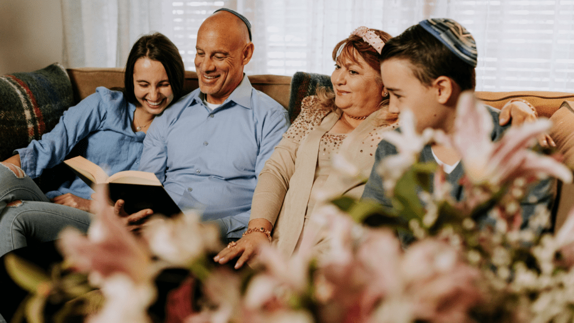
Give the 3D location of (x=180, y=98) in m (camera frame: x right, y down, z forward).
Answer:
(-0.51, -0.31, 1.88)

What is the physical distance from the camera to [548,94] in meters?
1.44

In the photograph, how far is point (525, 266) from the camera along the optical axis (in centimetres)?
42

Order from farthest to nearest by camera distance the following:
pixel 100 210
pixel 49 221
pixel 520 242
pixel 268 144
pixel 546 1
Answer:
pixel 546 1 > pixel 268 144 > pixel 49 221 > pixel 520 242 > pixel 100 210

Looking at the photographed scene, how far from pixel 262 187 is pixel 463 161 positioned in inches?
43.1

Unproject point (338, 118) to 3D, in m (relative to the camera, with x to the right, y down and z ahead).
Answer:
(0.20, -0.16, 1.48)

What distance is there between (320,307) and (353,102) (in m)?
1.13

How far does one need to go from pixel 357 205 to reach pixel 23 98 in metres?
1.84

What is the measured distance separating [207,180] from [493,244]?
136cm

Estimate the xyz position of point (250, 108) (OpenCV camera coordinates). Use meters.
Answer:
(-0.16, -0.23, 1.71)

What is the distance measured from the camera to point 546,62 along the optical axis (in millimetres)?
2383

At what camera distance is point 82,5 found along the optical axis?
2750 millimetres

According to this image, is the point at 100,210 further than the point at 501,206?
No

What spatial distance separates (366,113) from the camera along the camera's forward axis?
4.60ft

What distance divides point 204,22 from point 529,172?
1.59 meters

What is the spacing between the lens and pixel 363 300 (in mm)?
306

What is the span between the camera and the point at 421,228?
1.34 ft

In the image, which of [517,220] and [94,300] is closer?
[517,220]

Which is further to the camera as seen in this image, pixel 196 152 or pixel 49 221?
pixel 196 152

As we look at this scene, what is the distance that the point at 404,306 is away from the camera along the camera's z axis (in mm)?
272

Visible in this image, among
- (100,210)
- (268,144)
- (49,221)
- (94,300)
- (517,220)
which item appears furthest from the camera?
(268,144)

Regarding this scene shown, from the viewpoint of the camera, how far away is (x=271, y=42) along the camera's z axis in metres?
2.66

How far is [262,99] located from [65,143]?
0.92 meters
